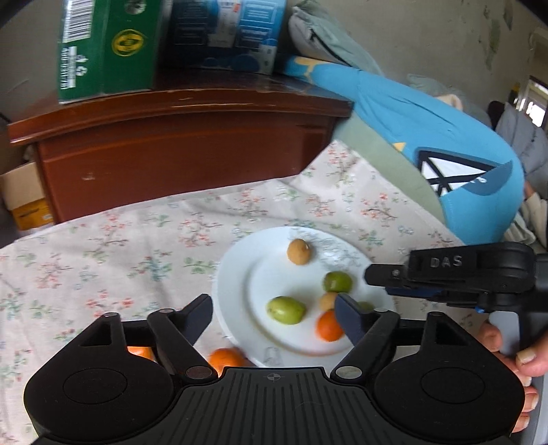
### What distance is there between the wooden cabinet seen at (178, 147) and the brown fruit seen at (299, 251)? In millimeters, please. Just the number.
200

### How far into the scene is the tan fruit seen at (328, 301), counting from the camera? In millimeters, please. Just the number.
248

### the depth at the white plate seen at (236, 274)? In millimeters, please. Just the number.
270

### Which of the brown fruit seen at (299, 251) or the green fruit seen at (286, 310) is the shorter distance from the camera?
green fruit

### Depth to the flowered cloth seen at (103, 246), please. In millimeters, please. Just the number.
265

